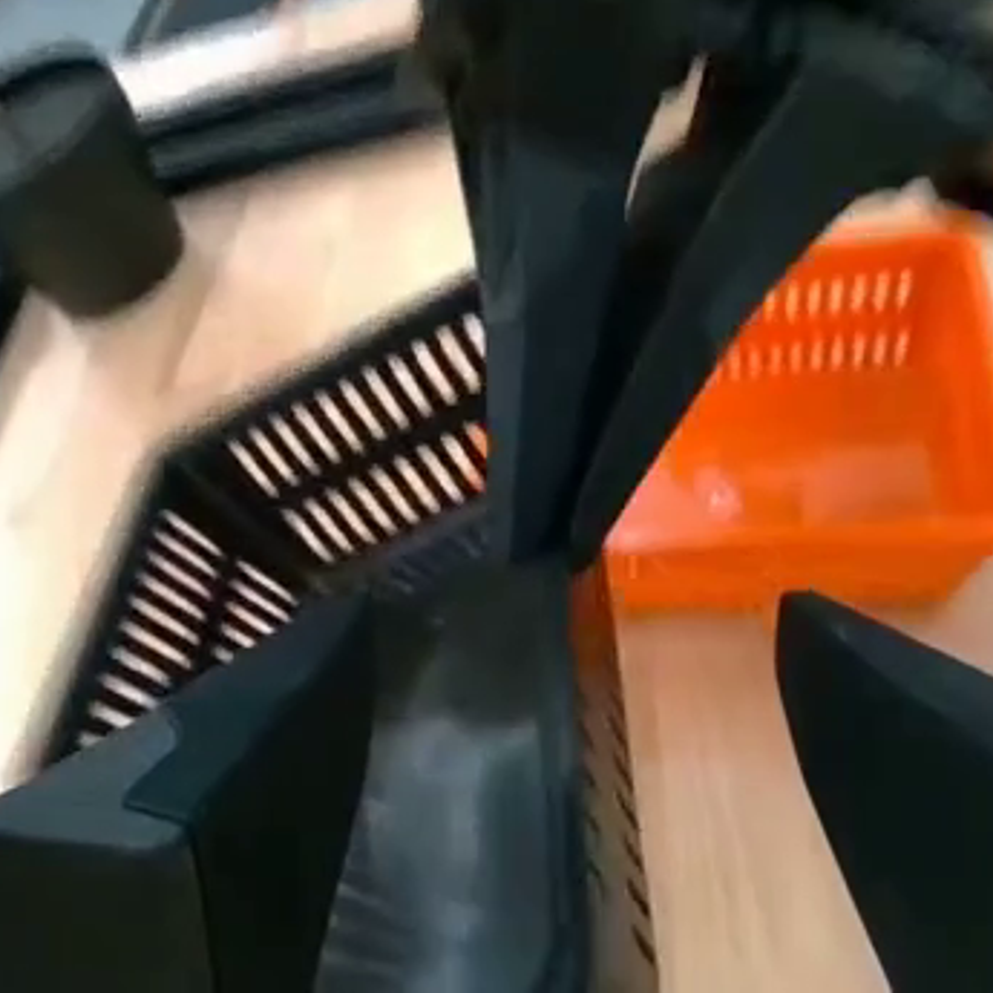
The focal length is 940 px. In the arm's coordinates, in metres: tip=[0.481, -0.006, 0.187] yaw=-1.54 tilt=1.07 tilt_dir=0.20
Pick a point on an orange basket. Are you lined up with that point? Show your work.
Orange basket: pixel (836, 484)
Where the gripper would land, going straight down: (737, 980)
Error right in the picture: about 0.058 m
Error up in the picture: about 0.146 m
Picture right, in the arm's axes = (cos(yaw), sin(yaw)) = (cos(-1.54), sin(-1.54)) = (0.031, -1.000)
Picture up, in the arm's axes = (-sin(yaw), cos(yaw)) = (1.000, 0.031)
Move = error right * picture right + error up * picture up = 0.058 * (0.031, -1.000) + 0.146 * (1.000, 0.031) = (0.148, -0.053) m
New position = tip + move = (0.481, -0.006) + (0.148, -0.053) = (0.629, -0.059) m
Distance to move = sqrt(0.148^2 + (-0.053)^2) = 0.157 m
Lined up (within 0.02 m)? 0.157 >= 0.02, so no
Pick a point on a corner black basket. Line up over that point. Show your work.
Corner black basket: pixel (309, 502)
Where the gripper would land, going straight down: (737, 980)
Error right in the picture: about -0.084 m
Error up in the picture: about 0.098 m
Picture right, in the arm's axes = (cos(yaw), sin(yaw)) = (cos(-1.54), sin(-1.54)) = (0.031, -1.000)
Picture up, in the arm's axes = (-sin(yaw), cos(yaw)) = (1.000, 0.031)
Move = error right * picture right + error up * picture up = -0.084 * (0.031, -1.000) + 0.098 * (1.000, 0.031) = (0.095, 0.087) m
New position = tip + move = (0.481, -0.006) + (0.095, 0.087) = (0.576, 0.081) m
Distance to move = sqrt(0.095^2 + 0.087^2) = 0.129 m
Lined up to begin with (within 0.02 m)? 0.129 >= 0.02, so no
